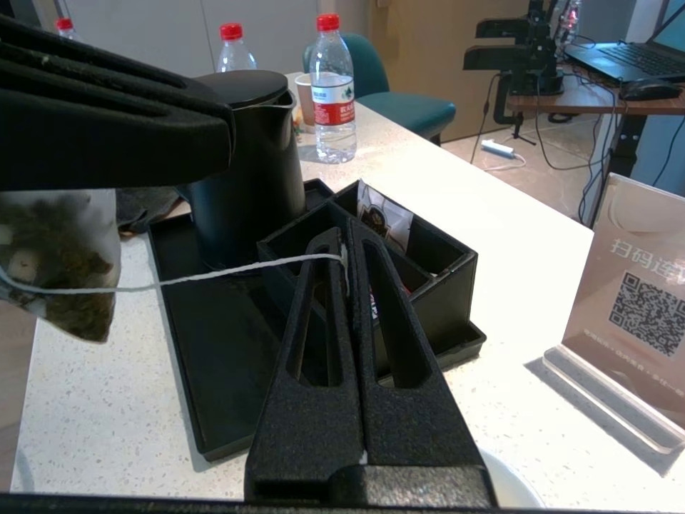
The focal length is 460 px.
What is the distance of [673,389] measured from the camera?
321mm

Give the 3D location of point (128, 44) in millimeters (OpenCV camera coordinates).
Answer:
(-968, -957, 2009)

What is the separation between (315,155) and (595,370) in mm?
534

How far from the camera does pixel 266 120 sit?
0.429 metres

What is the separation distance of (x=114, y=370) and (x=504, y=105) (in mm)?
1130

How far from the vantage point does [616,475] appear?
1.014 feet

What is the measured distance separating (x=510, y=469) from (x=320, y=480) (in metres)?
0.184

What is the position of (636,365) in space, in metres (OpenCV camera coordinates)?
(0.205, 0.076, 0.339)

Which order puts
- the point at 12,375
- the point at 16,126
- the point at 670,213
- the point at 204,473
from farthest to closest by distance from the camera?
the point at 12,375 > the point at 204,473 > the point at 670,213 > the point at 16,126

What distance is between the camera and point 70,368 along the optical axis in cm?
41.9

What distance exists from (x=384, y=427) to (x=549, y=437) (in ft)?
1.024

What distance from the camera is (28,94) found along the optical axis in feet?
0.269

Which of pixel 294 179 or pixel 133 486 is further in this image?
pixel 294 179

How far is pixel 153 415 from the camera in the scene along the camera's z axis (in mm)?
367

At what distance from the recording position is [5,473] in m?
1.270

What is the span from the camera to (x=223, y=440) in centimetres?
33.7

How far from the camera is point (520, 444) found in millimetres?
330

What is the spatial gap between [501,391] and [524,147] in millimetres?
2535

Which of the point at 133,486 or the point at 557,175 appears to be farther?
the point at 557,175

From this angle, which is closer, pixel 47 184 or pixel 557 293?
pixel 47 184

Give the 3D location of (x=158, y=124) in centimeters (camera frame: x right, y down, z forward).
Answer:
(-3.4, -2.5, 8.3)

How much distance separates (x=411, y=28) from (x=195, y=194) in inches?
96.17

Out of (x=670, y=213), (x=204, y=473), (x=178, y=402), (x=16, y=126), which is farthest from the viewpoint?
(x=178, y=402)
